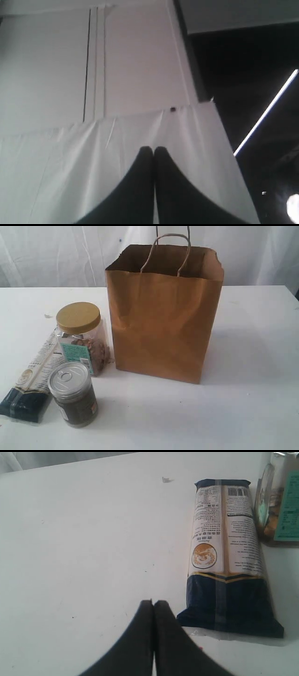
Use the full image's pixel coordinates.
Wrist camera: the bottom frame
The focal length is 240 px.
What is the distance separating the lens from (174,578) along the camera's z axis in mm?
309

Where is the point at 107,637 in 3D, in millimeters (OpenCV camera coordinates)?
(-44, 78, 264)

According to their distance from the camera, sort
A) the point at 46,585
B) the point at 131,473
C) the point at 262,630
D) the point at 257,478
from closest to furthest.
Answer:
the point at 262,630
the point at 46,585
the point at 257,478
the point at 131,473

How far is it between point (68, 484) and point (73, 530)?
20.7cm

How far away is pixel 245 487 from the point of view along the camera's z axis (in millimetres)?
387

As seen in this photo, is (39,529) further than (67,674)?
Yes

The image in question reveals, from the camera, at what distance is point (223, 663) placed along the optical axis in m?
0.226

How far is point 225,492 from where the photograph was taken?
37.7 centimetres

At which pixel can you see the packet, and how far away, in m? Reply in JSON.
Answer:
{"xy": [225, 554], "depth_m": 0.281}

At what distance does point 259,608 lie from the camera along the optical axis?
23.5cm

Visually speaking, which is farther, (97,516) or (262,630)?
(97,516)

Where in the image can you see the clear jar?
(285, 500)

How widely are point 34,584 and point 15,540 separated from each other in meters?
0.138

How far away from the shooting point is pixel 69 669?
0.805ft

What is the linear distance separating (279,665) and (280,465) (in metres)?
0.195

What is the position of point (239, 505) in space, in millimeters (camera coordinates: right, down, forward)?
(131, -85, 351)

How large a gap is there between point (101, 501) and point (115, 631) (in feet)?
0.989

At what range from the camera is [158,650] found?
0.270 feet

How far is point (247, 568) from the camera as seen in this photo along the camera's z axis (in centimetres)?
26.4
